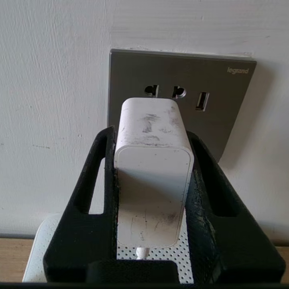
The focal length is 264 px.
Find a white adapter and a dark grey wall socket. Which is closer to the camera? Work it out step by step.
White adapter: pixel (153, 168), depth ~ 9.8 cm
Dark grey wall socket: pixel (181, 96), depth ~ 16.9 cm
Depths: 9.8 < 16.9
Closer to the camera: white adapter
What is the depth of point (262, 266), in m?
0.065
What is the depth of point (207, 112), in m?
0.175
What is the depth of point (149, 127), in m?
0.105
